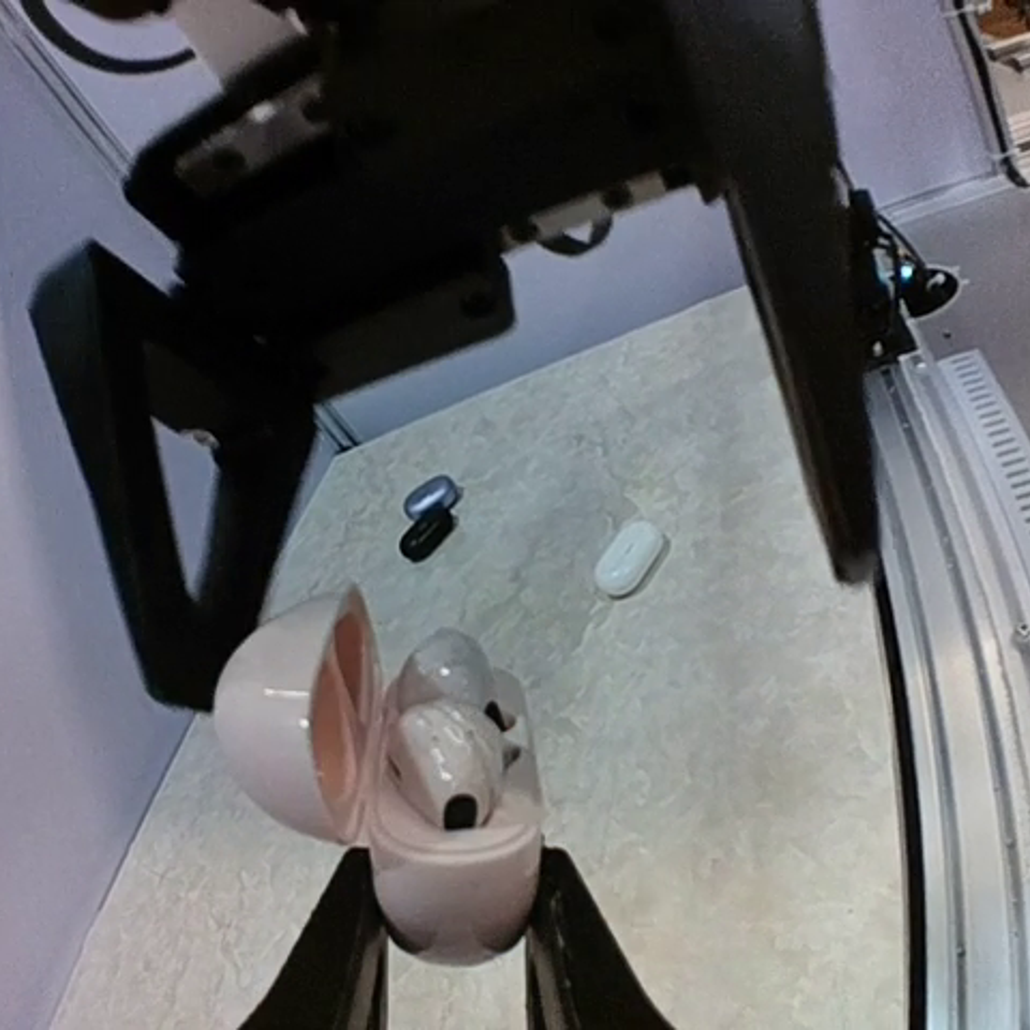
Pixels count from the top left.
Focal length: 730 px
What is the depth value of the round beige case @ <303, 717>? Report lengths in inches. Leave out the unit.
3.0

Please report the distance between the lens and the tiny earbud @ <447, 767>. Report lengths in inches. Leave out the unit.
3.1

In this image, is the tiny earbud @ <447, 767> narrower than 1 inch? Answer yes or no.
Yes

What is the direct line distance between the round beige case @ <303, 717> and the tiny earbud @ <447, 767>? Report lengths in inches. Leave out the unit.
0.7

